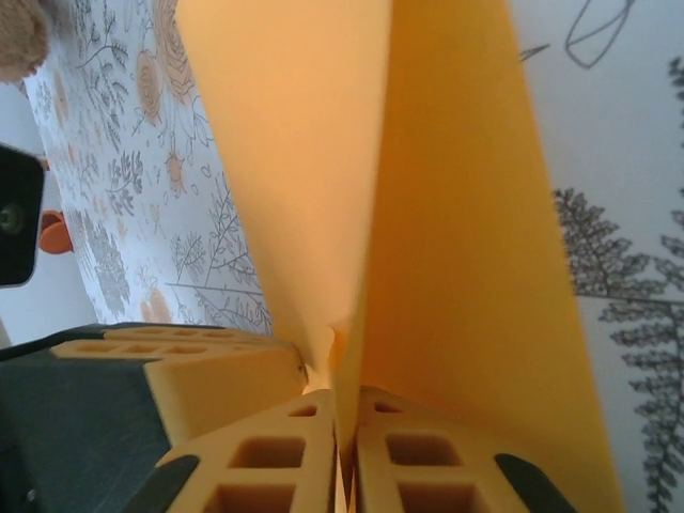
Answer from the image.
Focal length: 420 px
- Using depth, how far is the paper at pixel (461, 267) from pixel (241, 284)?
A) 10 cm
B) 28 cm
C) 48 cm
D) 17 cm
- A)
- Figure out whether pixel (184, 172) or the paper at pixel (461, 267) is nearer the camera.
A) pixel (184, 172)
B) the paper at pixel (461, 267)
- B)
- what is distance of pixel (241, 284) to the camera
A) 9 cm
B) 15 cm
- B)
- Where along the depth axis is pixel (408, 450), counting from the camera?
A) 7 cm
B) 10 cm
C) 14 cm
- A)
